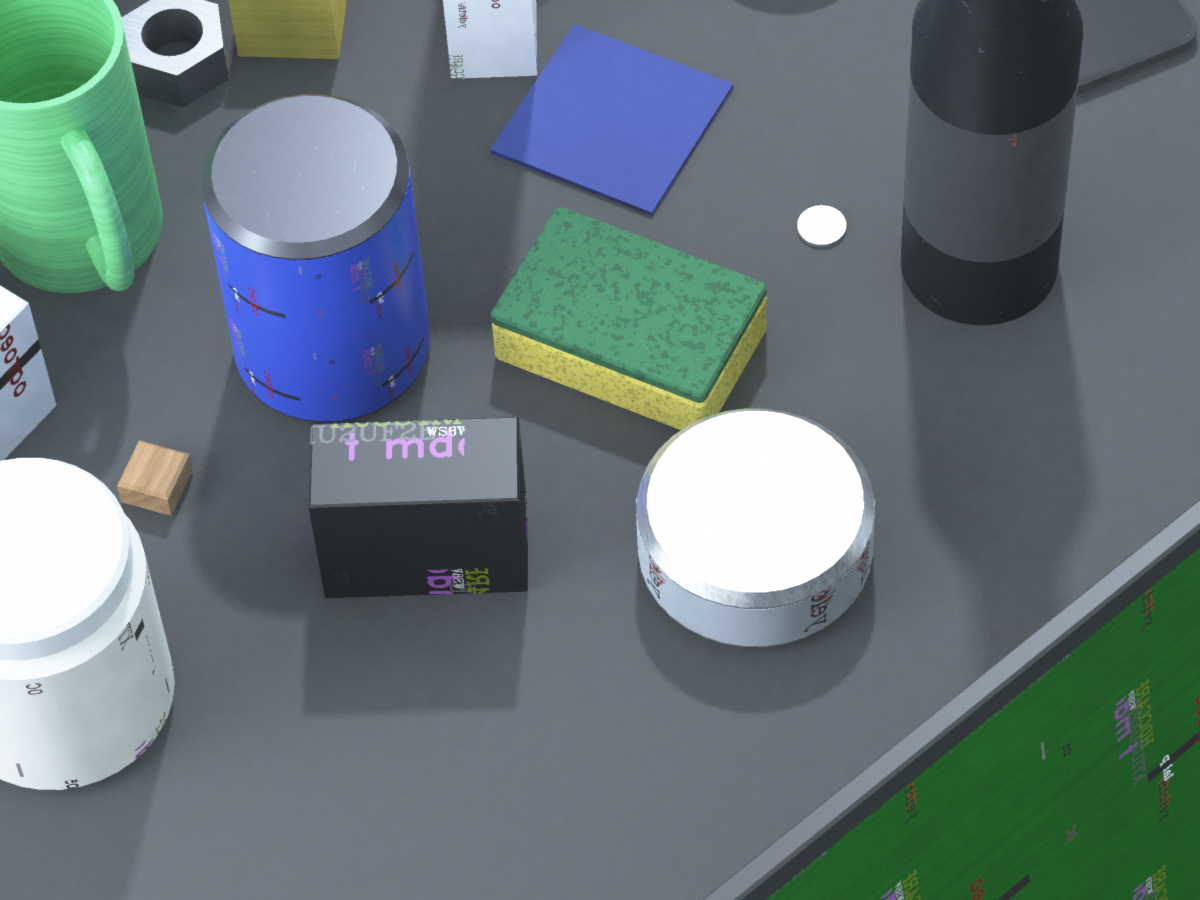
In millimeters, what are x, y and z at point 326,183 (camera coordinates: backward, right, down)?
(-1355, -97, -94)

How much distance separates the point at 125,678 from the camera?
1308 millimetres

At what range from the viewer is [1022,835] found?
1150 mm

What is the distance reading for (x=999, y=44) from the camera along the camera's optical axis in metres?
1.320

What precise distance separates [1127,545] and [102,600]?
37.5 centimetres

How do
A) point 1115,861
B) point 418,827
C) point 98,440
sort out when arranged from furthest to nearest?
point 98,440 → point 418,827 → point 1115,861

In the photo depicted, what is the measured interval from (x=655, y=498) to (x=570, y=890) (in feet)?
0.477

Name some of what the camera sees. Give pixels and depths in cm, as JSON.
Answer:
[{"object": "sponge", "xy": [629, 320], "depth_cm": 141.7}, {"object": "coin", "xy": [821, 226], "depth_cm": 147.2}]

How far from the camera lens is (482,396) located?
4.711 feet

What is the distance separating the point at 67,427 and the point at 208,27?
0.183 m

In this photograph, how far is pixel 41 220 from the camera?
1.432m

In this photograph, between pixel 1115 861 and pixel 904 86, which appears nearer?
pixel 1115 861

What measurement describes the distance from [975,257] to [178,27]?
343 millimetres

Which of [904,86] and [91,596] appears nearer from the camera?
[91,596]

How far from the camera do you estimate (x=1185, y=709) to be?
1.177 m

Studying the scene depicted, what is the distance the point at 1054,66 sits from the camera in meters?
1.332

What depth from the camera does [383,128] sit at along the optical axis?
1.368 metres

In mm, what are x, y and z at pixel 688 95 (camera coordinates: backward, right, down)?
(-1510, 35, -140)
